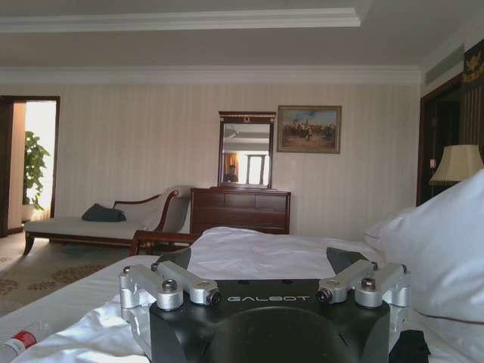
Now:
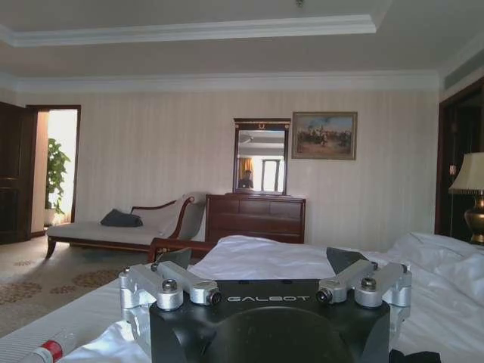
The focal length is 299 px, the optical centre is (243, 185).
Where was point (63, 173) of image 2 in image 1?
[41, 168]
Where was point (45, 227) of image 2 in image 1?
[23, 223]
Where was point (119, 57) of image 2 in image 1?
[100, 46]
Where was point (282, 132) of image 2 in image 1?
[267, 126]
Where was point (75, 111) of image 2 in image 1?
[54, 103]
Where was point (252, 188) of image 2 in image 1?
[238, 182]
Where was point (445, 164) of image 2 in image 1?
[426, 157]
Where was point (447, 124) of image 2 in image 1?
[428, 118]
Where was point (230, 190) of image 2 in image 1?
[215, 184]
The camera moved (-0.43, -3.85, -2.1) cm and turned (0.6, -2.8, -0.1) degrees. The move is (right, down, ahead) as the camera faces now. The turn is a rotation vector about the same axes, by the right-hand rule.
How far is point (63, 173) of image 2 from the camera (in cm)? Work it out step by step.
In image 1: (41, 168)
Lens distortion: small
Without the rotation = (41, 168) rotated by (-0.6, 2.8, 0.1) degrees = (62, 171)
Disparity in y = 171 - 173 = -2 px, too small to triangulate
Depth by eye ~ 478.8 cm
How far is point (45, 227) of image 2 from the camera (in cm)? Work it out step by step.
In image 1: (23, 223)
Lens distortion: small
Without the rotation = (23, 223) rotated by (-0.6, 2.8, 0.1) degrees = (44, 224)
Disparity in y = 224 - 227 = -3 px, too small to triangulate
Depth by eye ~ 482.7 cm
